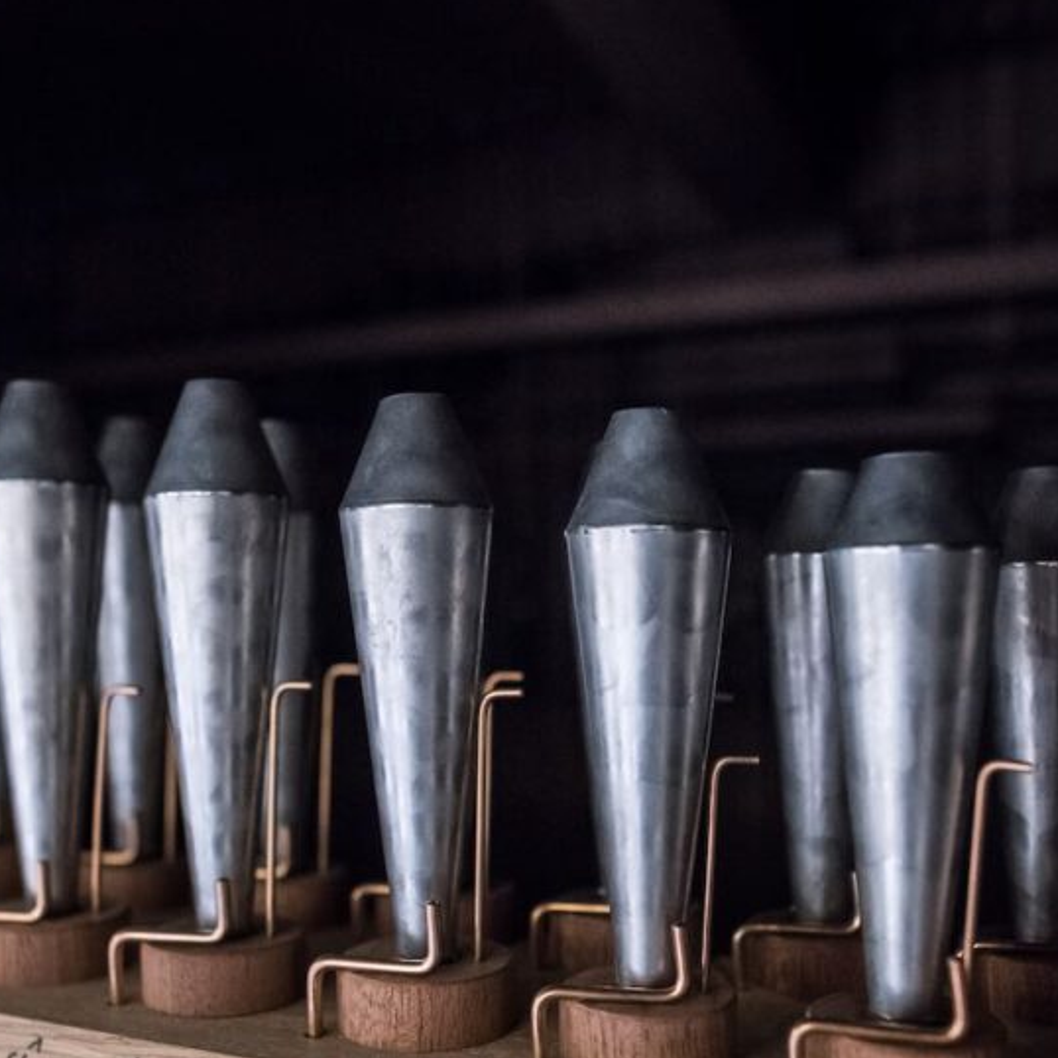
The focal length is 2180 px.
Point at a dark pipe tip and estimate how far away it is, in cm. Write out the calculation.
Pixel: (647, 476)
Edges: (590, 463), (718, 498)
Size in pixels = sqrt((718 - 590)^2 + (498 - 463)^2) = 133 px
Real size ≈ 3.0 cm
Distance = focal length * real size / size in pixels = 2180 * 3.0 / 133 = 49.2 cm
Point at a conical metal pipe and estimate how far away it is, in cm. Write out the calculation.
Pixel: (646, 671)
Edges: (646, 986), (649, 408)
Size in pixels = sqrt((649 - 646)^2 + (986 - 408)^2) = 578 px
Real size ≈ 13.2 cm
Distance = focal length * real size / size in pixels = 2180 * 13.2 / 578 = 49.8 cm
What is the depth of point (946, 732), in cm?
46.9
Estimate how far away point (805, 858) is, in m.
0.56
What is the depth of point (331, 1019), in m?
0.54
